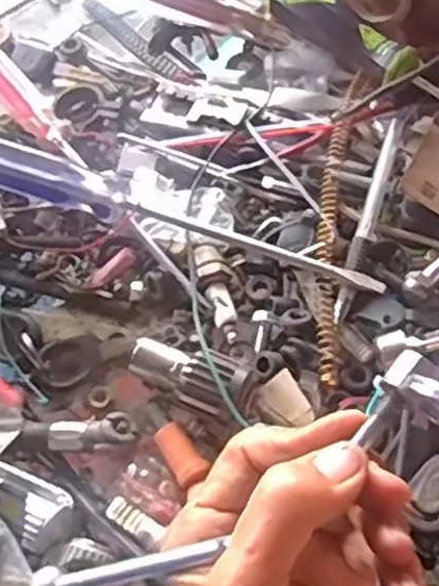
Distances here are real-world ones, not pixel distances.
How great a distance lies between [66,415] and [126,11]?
0.924 ft

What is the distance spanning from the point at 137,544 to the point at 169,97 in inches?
10.09

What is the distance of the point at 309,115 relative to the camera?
42.8cm

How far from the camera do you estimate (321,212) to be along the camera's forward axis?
0.388m

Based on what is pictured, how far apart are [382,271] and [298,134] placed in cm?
9.9

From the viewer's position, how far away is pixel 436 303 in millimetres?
374

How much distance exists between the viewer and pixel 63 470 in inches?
14.20

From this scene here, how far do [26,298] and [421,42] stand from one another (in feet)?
0.936

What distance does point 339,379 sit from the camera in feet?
1.179

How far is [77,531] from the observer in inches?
13.58

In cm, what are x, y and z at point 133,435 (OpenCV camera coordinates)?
(-3.8, 6.5, 35.2)

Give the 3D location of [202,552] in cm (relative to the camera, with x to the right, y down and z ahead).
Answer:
(-0.4, 8.4, 24.9)

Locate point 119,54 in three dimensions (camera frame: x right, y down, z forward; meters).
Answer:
(-0.065, -0.158, 0.480)

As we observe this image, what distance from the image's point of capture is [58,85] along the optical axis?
0.465m

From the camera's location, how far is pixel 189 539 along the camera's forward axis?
257 mm

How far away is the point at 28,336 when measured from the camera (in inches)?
14.65

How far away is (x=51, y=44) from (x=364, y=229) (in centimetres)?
25.6
